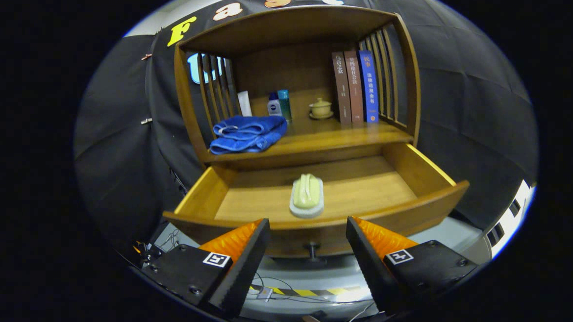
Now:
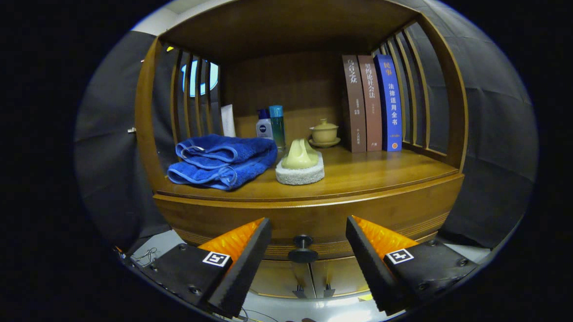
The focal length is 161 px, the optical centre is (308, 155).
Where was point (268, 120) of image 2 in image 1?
[277, 101]
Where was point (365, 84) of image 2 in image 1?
[350, 73]
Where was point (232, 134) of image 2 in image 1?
[249, 113]
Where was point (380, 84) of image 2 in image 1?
[361, 73]
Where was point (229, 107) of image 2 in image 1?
[244, 93]
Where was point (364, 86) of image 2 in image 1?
[349, 75]
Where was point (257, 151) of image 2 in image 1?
[274, 125]
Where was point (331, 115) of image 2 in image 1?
[325, 94]
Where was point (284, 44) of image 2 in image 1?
[284, 40]
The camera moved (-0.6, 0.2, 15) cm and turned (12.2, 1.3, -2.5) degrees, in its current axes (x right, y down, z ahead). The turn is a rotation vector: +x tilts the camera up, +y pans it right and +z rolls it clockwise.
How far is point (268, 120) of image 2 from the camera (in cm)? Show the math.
In image 1: (277, 101)
Lens distortion: too large to triangulate
Depth by eye: about 43.9 cm
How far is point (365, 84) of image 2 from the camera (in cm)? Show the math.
In image 1: (350, 73)
Lens distortion: too large to triangulate
Depth by eye: about 31.6 cm
